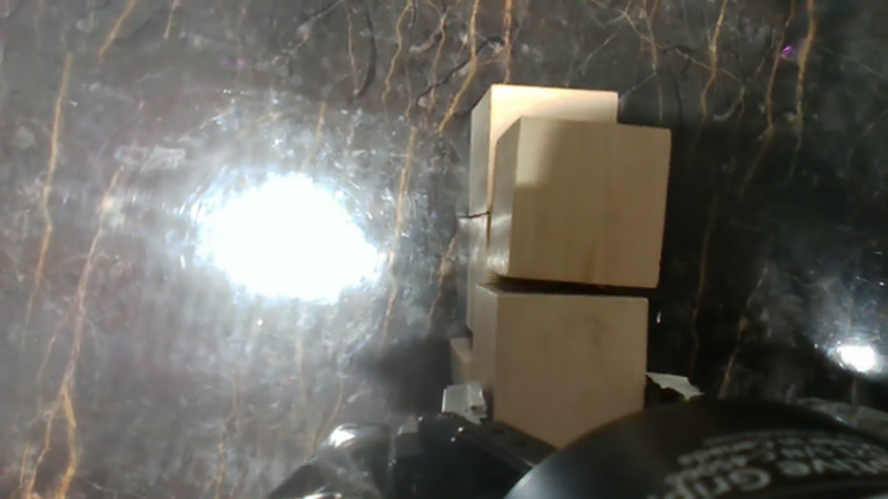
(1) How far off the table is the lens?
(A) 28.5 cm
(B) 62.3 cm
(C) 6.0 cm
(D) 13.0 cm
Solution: (A)
